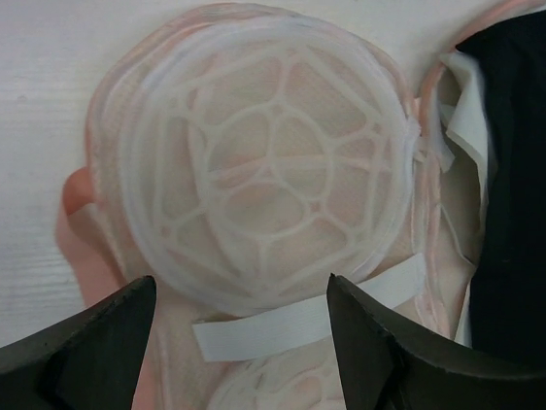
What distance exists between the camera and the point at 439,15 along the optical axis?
0.741ft

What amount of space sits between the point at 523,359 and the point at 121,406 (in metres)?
0.244

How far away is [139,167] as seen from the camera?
7.32 inches

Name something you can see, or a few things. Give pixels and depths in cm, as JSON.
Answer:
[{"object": "opened laundry bag", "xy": [261, 167], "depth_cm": 21.0}]

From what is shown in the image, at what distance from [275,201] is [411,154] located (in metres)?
0.077

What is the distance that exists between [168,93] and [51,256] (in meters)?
0.102

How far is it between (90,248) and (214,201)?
68 millimetres

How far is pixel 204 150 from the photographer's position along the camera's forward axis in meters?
0.201

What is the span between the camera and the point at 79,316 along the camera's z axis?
99 millimetres

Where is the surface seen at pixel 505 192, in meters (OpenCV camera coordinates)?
(0.131, -0.007, 0.214)

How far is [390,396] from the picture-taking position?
8.1cm

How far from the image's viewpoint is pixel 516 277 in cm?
22.9

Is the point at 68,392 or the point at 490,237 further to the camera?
the point at 490,237

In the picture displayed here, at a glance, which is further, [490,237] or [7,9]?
[490,237]

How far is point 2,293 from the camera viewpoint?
185 mm

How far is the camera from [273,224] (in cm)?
21.6

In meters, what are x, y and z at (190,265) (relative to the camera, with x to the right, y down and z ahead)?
(-0.045, 0.033, 0.206)

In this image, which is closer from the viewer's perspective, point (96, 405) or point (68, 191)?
point (96, 405)
